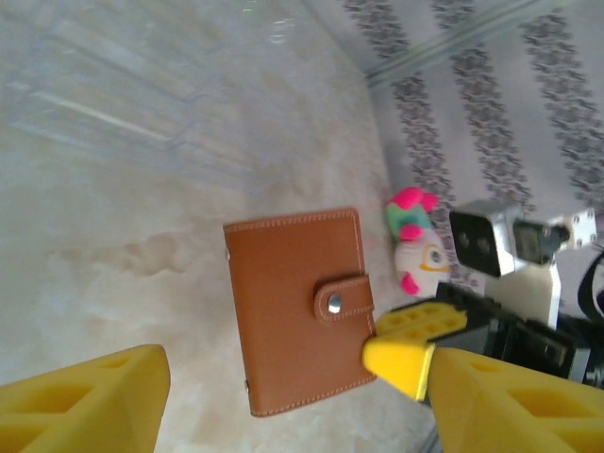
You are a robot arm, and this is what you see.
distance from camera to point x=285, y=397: 195 millimeters
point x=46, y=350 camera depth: 171 millimeters
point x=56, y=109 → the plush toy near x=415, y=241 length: 544 millimeters
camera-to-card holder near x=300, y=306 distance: 201 millimeters
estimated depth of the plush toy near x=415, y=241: 624 millimeters
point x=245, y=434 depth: 261 millimeters
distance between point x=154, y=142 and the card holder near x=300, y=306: 154 millimeters
